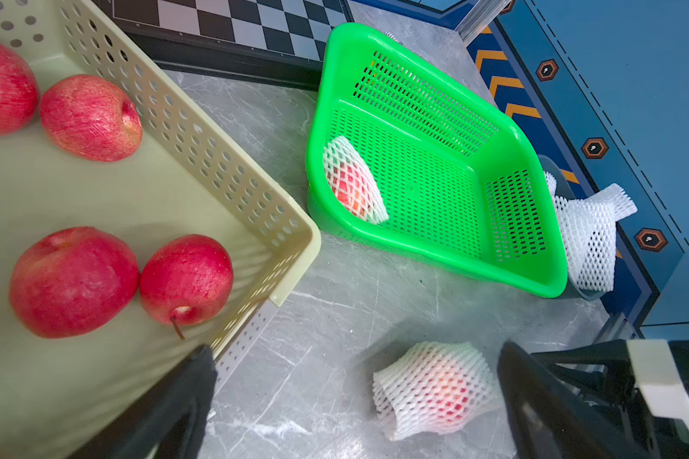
Input: Would nudging the bare red apple at (91, 124) a little to the right in the camera's view make the gap between the bare red apple at (91, 124) and the gripper smaller or larger?
Output: Smaller
Input: Which side edge of the frame is the bare red apple at (91, 124) farthest from: right or left?
Output: Right
